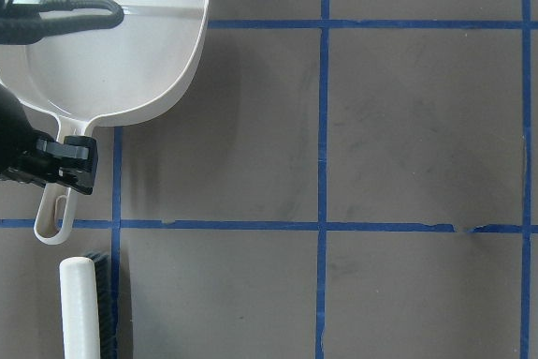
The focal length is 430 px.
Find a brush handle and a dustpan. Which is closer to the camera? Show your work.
Brush handle: pixel (77, 271), depth: about 45.7 cm
Dustpan: pixel (121, 75), depth: about 50.4 cm
Compare the depths: 45.7 < 50.4
Closer: brush handle
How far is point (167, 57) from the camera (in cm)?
49.6
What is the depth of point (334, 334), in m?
0.506
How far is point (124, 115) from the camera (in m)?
0.436
